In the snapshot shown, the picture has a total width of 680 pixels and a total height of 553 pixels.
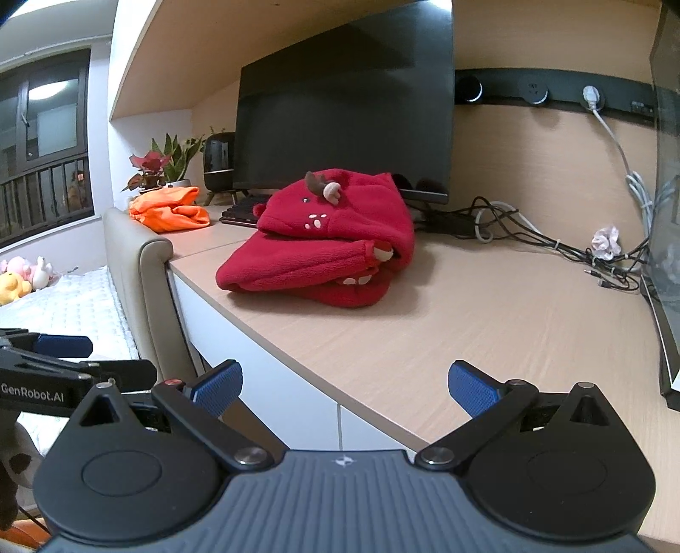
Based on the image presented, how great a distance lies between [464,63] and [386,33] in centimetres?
20.1

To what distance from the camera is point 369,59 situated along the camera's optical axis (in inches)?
20.71

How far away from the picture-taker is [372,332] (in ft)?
1.279

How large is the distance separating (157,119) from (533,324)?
7.647 feet

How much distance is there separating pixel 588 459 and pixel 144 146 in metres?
2.425

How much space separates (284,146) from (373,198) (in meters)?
0.490

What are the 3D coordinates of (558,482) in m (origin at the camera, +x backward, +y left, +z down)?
(-0.042, -0.039, 0.035)

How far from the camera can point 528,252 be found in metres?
0.602

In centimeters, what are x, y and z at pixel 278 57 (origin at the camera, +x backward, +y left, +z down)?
(-73.5, 20.7, -69.5)

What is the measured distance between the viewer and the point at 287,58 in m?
0.706

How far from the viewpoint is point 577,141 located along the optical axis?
18.24 inches

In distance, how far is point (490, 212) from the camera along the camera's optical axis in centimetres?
65.2

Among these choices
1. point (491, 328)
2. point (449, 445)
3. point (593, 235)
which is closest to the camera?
point (449, 445)

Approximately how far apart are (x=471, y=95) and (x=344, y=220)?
0.479 metres

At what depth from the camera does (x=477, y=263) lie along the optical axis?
559 mm

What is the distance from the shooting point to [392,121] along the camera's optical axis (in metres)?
0.534

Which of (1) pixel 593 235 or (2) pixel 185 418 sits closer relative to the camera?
(2) pixel 185 418

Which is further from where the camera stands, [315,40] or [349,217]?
[315,40]

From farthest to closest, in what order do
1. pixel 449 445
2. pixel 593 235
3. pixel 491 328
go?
pixel 593 235
pixel 491 328
pixel 449 445

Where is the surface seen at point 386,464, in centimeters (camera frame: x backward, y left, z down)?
(-5.6, -0.7, 3.3)

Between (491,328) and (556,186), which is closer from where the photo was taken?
(491,328)

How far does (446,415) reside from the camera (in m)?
0.263

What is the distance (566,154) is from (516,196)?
15.5 centimetres
